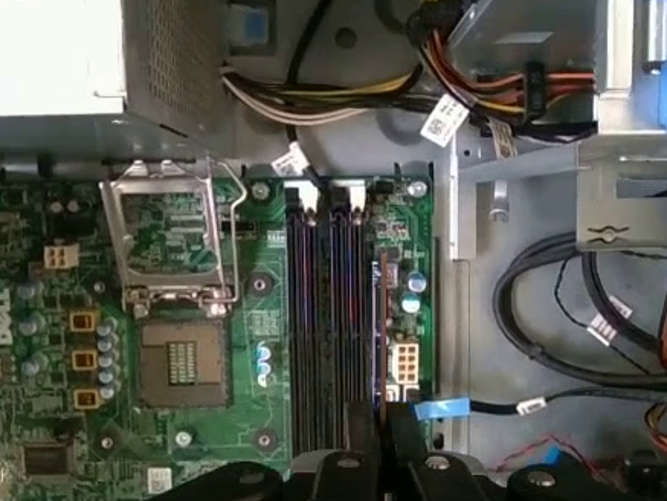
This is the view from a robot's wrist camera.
> How far into the scene is the ram at (379,326), counting from the camera? No need to be exact. Answer in a sentence.
Looking through the camera, the ram at (379,326) is about 28 cm away.
> Would you say the spot at (309,177) sits under 60 cm away from the camera? Write 1 for yes and 0 for no.
1
> Tell me the distance between the camera and the spot at (397,66). No need to be exact. Answer in a sentence.
Measured from the camera, the spot at (397,66) is 28 cm away.
> Need depth of the spot at (136,176) from the camera. No need to be exact. Answer in a sentence.
The z-distance from the camera to the spot at (136,176) is 25 cm.
> Find the distance between the spot at (84,252) and the camera. No need to be exact. Answer in a sentence.
From where the picture was taken, the spot at (84,252) is about 28 cm away.
> Estimate the camera's range to the spot at (415,396). No need to be exact. Answer in a sentence.
Measured from the camera, the spot at (415,396) is 28 cm away.
